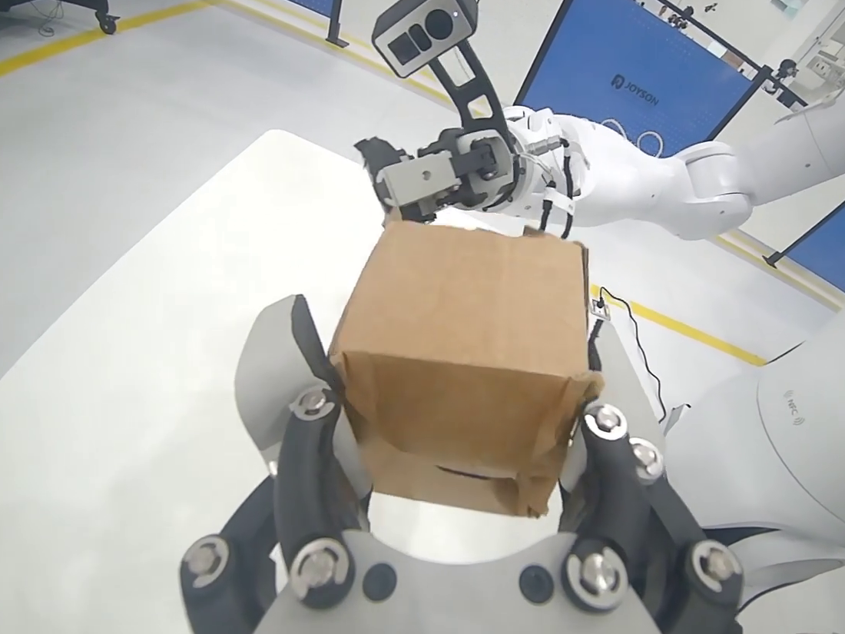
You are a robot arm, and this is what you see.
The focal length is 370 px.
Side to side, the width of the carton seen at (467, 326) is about 2.8 inches.
